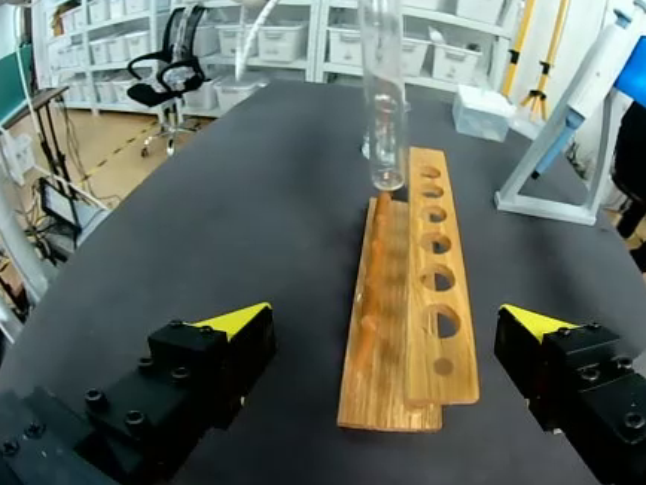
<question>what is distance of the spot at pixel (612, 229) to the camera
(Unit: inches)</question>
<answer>12 inches</answer>
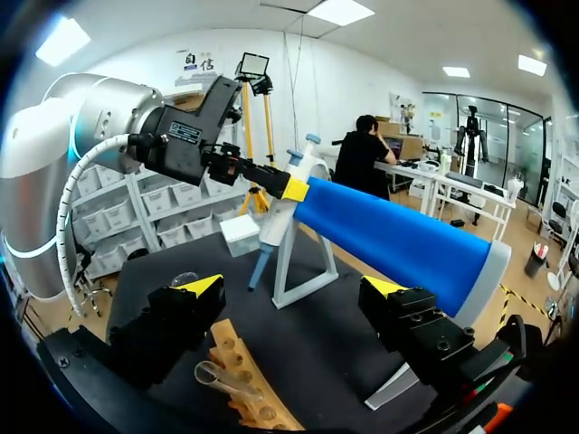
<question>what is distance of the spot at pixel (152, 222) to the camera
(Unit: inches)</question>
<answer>62 inches</answer>
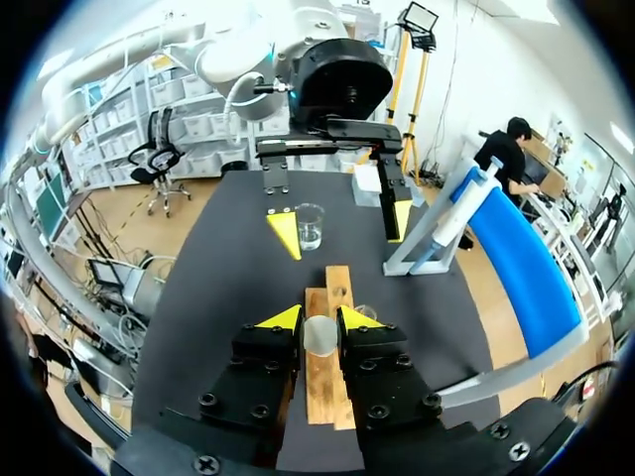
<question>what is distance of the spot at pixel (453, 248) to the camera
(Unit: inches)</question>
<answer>15 inches</answer>
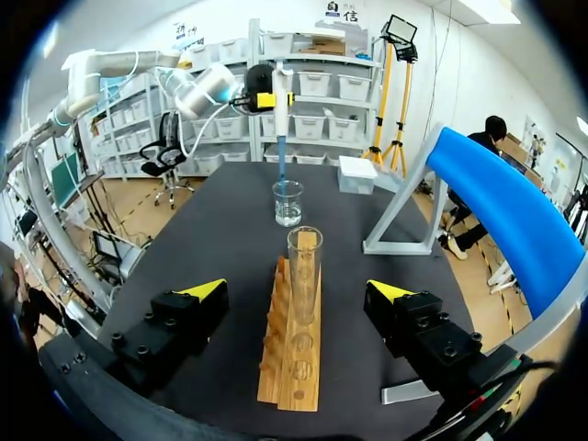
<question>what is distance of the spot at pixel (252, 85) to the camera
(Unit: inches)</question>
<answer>13 inches</answer>
